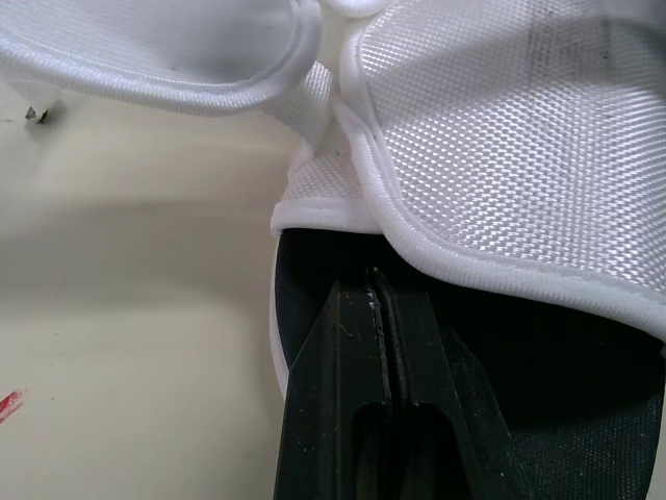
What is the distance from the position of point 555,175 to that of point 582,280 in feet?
0.07

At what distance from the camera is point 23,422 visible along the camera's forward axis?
11.6cm

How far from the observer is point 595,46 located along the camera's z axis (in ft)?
0.28

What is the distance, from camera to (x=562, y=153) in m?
0.08

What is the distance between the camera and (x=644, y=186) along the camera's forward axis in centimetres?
7.6

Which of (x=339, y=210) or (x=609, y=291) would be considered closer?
(x=609, y=291)

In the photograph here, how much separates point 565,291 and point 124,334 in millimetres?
125

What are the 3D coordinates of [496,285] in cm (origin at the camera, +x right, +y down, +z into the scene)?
(2.8, 0.6, 6.9)

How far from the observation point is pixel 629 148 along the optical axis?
7.9cm

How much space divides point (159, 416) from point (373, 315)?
0.270ft

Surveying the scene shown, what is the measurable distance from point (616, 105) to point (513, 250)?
42 mm

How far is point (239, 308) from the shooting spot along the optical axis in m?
0.13

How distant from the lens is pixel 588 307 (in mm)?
68

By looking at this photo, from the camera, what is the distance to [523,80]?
0.281 ft

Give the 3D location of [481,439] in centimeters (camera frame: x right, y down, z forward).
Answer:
(2.0, 2.5, 5.4)

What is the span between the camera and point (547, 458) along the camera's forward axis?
0.08 metres

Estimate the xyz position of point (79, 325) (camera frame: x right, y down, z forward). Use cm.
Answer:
(-8.4, 2.5, 13.3)

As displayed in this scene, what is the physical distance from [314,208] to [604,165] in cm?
6.0

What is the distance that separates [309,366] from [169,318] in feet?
0.28

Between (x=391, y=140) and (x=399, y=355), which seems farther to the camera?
(x=391, y=140)
